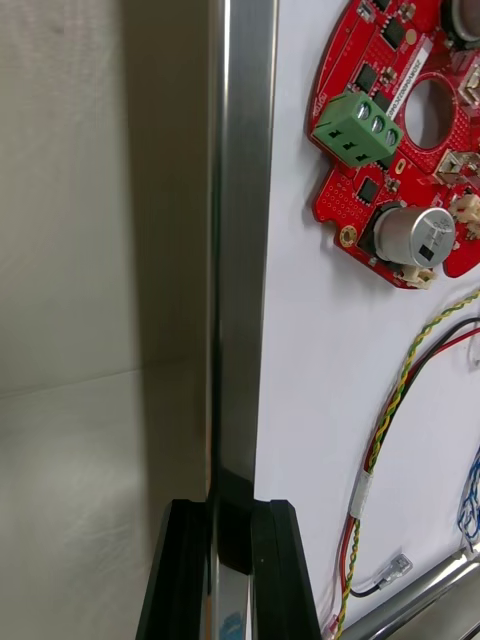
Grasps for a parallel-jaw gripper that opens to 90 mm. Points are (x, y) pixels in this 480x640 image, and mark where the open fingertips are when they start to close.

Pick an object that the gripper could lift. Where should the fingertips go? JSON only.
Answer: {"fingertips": [[330, 173], [381, 89]]}

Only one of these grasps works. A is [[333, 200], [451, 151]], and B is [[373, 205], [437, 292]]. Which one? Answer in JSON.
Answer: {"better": "B", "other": "misses"}

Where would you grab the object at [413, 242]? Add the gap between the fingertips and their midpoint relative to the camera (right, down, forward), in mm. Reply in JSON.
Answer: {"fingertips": [[382, 286], [444, 203]], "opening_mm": 50, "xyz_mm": [89, -36, 192]}

